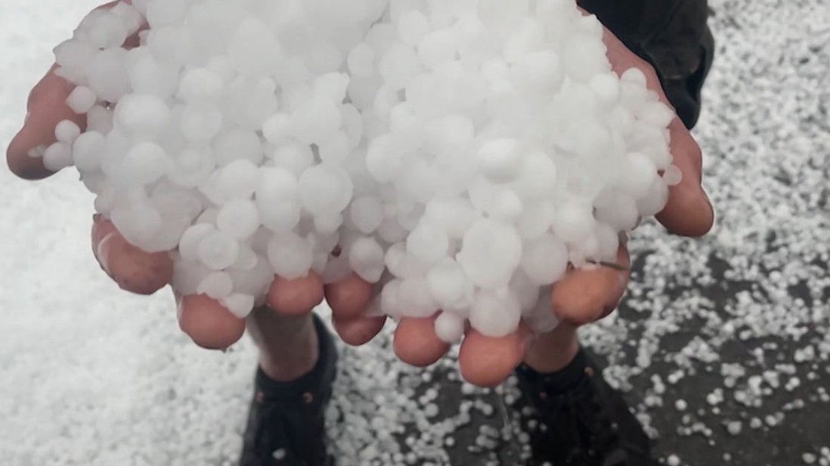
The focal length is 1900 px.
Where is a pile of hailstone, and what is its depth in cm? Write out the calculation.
Location: (366, 114)
Edges: (73, 92), (667, 140)
Size in pixels = sqrt((667 - 73)^2 + (140 - 92)^2) = 596 px
True size ≈ 26.1 cm
Distance from the camera = focal length * true size / size in pixels = 1900 * 26.1 / 596 = 83.2 cm
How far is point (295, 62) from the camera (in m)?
0.84
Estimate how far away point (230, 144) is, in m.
0.83
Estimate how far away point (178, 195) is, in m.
0.82
